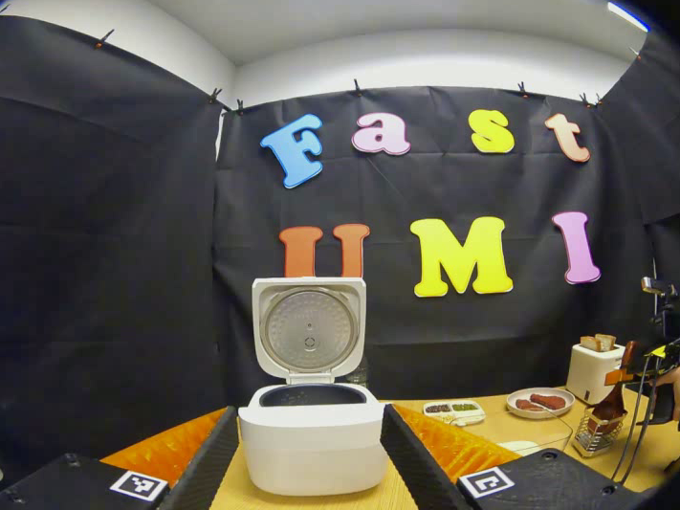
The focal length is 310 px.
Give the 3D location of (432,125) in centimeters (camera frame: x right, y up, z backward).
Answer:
(39.2, 61.5, -113.1)

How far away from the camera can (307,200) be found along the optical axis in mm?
1149

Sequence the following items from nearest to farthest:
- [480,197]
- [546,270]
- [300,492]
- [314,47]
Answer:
[300,492] → [546,270] → [480,197] → [314,47]

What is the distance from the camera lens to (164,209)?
925mm

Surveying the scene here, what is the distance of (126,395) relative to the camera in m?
0.664

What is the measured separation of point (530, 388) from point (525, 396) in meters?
0.223

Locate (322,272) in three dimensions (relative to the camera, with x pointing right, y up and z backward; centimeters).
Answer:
(-6.1, -6.9, -107.9)

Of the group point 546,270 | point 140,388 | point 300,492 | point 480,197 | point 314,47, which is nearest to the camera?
point 300,492

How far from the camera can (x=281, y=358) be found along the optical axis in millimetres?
602

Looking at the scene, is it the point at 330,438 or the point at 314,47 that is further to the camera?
the point at 314,47

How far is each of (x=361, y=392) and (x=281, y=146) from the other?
109.4 centimetres

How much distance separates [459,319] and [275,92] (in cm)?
193.0

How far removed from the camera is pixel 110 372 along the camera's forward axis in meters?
0.641

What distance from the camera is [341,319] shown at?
0.615m

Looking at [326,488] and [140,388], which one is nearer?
[326,488]

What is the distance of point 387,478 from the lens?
38.4 centimetres

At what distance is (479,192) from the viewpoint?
41.41 inches

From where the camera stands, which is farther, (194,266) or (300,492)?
(194,266)

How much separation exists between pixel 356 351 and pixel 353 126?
3.339 feet

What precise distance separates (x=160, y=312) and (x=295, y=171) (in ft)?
2.573

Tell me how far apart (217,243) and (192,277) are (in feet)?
0.600

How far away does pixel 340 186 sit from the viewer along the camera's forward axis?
3.759ft

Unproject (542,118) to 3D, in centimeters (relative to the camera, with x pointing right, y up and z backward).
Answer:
(93.8, 72.9, -103.5)
